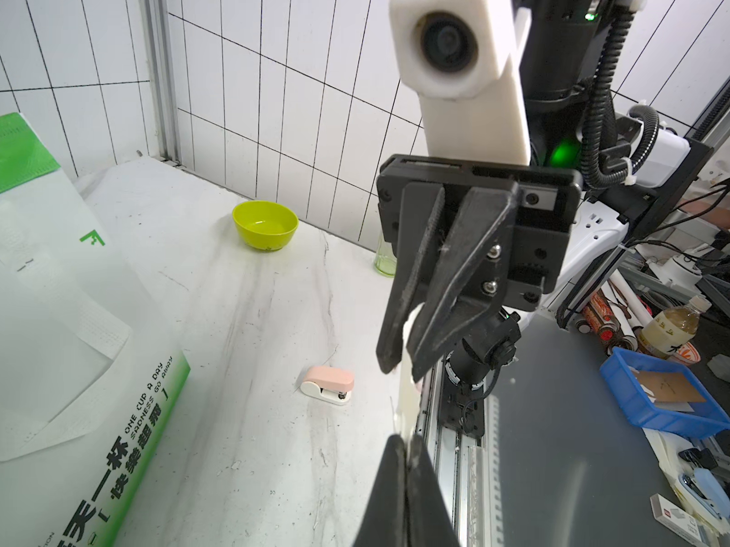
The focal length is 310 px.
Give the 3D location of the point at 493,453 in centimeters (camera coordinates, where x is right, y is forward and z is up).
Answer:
(18.5, 41.7, -24.0)

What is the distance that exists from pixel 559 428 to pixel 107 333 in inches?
23.50

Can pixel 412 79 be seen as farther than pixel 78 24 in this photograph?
No

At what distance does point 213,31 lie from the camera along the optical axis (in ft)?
2.11

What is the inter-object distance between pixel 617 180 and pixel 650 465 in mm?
528

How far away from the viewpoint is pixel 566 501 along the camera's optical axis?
0.39m

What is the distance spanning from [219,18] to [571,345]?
37.77 inches

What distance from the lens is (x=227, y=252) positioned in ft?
1.90

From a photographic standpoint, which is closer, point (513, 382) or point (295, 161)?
point (513, 382)

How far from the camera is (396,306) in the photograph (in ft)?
0.41

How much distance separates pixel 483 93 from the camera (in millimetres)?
117

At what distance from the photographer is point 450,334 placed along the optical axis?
0.424ft

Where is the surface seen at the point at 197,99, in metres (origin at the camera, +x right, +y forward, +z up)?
(-0.362, 0.730, 0.360)

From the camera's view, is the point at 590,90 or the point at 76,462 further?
the point at 76,462

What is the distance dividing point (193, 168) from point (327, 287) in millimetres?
513

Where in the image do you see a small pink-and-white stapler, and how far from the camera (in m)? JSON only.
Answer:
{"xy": [328, 381], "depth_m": 0.401}

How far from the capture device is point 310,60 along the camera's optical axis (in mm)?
615

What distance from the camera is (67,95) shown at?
58.4 centimetres
